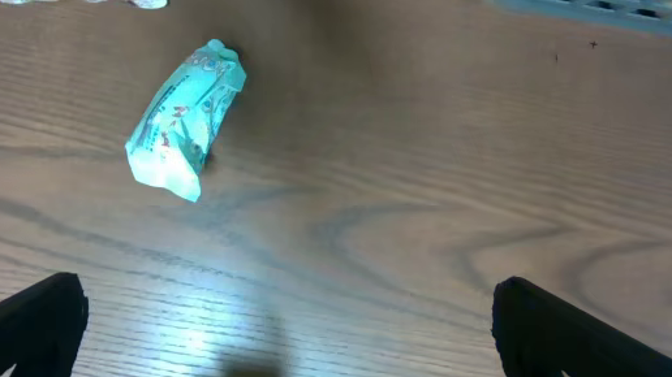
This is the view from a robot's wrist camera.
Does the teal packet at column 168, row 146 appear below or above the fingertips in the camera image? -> Above.
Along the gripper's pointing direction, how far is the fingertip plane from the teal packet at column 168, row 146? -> 7.1 in.
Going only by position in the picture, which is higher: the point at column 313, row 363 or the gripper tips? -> The gripper tips.
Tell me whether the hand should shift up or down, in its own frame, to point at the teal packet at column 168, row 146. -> Down.
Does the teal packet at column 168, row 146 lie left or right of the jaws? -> Left.
